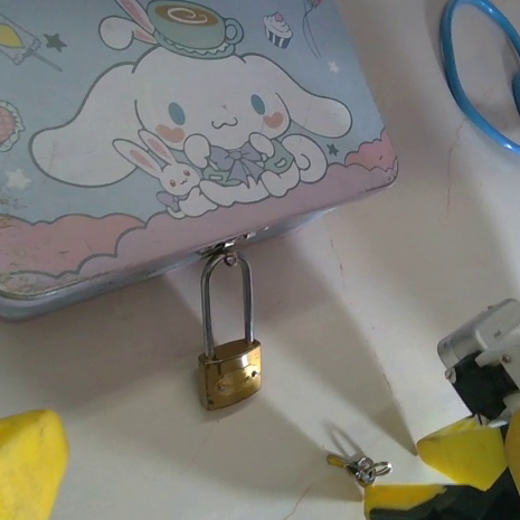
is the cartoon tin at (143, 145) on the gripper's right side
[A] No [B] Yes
[A] No
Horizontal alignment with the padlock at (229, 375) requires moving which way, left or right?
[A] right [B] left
[B] left
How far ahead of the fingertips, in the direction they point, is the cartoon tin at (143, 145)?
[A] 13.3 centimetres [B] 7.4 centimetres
[B] 7.4 centimetres
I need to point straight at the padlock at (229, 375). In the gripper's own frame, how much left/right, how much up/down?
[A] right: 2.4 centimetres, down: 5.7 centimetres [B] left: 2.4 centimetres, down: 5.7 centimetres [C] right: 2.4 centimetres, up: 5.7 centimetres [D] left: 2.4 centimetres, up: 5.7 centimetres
[B] left: 2.4 centimetres, down: 5.7 centimetres
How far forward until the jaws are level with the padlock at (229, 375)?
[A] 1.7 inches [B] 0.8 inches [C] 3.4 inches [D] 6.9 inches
[C] 3.4 inches
